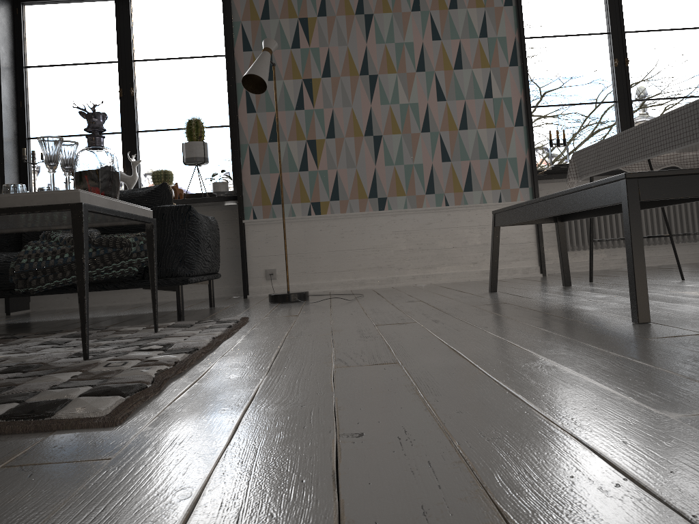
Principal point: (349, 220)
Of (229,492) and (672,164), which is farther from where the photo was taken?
(672,164)

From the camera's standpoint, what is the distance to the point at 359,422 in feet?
3.09

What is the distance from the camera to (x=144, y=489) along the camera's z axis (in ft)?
2.33

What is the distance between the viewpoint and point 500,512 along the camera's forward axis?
0.60m

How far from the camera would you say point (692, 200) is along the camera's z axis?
216 cm

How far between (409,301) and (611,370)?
6.67 feet

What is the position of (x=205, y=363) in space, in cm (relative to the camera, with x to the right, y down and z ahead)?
(-39, 38, 163)

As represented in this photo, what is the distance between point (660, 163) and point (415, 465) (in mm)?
3502

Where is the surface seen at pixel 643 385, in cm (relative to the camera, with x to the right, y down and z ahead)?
(51, 29, 105)

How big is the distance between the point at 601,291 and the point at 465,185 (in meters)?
1.93

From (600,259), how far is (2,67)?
503cm

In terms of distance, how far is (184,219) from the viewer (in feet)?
9.98

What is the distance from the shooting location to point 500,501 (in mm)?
615

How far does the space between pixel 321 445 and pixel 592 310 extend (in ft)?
5.45

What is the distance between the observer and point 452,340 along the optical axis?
1.73m

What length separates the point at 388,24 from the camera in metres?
4.81

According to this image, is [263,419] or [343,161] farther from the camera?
[343,161]

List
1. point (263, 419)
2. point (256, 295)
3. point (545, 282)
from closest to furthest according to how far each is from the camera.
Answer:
point (263, 419)
point (545, 282)
point (256, 295)

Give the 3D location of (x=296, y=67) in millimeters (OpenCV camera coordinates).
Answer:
(-418, -1213, 4768)

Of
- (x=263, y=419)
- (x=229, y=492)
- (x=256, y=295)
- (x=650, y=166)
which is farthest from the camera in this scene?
(x=256, y=295)

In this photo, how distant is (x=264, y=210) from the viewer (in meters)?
4.69

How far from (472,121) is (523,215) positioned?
2.08 m

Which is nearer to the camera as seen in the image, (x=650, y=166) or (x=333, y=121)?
(x=650, y=166)
